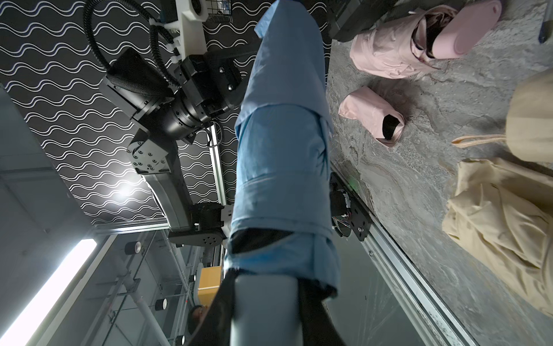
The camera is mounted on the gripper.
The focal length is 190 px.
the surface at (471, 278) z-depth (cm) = 24
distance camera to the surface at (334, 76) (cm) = 56
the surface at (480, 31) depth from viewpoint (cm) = 20
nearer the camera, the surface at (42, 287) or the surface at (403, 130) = surface at (403, 130)
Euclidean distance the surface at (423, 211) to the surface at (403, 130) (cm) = 13
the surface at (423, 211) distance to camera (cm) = 30
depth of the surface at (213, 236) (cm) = 46
